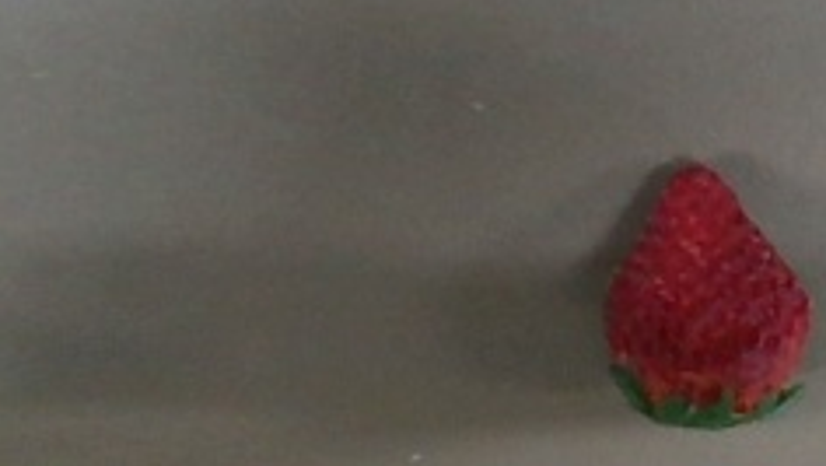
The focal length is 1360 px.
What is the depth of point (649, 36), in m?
0.212
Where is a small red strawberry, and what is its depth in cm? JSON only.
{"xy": [712, 313], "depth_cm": 20.4}
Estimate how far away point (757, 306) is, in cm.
20.4
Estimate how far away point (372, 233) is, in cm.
22.6
